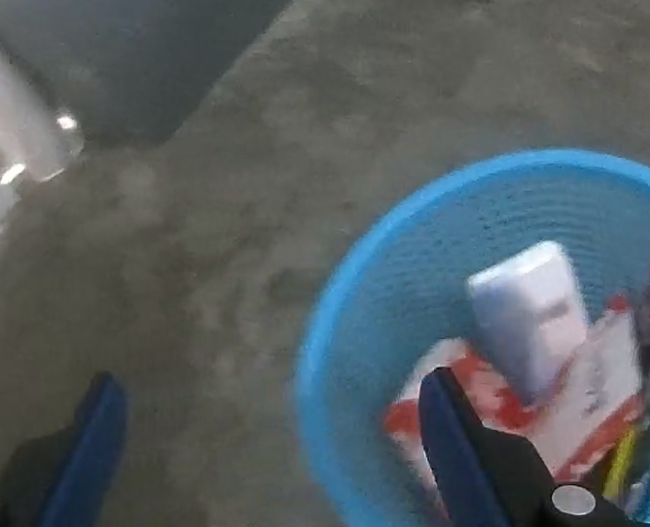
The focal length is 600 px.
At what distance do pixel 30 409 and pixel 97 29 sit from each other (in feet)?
1.93

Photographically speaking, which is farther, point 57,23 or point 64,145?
point 64,145

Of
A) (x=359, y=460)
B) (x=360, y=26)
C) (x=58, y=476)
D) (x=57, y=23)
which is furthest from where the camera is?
(x=360, y=26)

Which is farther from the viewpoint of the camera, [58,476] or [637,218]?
[637,218]

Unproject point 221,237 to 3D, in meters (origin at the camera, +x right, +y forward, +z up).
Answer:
(-0.138, 0.786, 0.034)

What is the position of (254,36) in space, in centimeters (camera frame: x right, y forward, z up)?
(-12.6, 103.7, 41.9)

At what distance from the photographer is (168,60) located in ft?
3.06

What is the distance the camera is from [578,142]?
0.62 m

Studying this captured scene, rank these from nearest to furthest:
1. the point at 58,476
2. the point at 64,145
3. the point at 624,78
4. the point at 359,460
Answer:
the point at 58,476 → the point at 359,460 → the point at 624,78 → the point at 64,145

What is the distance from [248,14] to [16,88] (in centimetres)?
47.4

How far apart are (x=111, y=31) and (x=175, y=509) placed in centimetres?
70.6

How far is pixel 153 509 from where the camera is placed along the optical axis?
1.940 feet

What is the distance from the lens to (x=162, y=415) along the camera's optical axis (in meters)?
0.66

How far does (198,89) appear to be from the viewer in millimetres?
991

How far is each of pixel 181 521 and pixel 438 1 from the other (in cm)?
82.6

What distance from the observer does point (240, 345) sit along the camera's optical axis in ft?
2.19

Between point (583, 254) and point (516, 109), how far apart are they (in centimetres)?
34.6

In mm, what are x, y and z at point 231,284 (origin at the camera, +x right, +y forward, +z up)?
(-115, 728, -26)

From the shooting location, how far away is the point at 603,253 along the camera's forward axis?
15.26 inches

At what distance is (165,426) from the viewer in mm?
647

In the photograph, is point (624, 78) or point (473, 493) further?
point (624, 78)

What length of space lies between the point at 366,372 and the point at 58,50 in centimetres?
74.2

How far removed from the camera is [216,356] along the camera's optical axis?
0.67m
